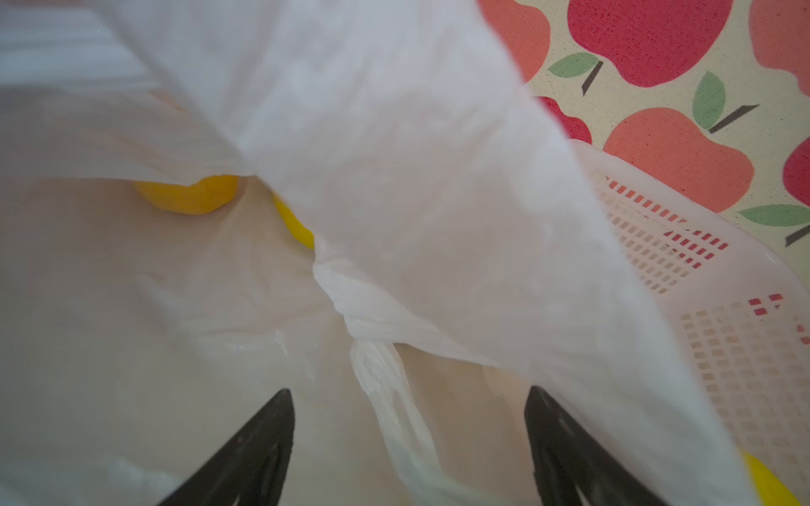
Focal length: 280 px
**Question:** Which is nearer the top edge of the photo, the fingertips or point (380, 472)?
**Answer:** The fingertips.

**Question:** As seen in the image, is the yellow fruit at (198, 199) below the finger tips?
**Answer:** No.

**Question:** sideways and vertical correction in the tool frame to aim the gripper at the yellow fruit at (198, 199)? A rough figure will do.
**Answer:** Left by 15 cm; up by 2 cm.

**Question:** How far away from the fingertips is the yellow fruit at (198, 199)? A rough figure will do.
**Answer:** 20 cm.

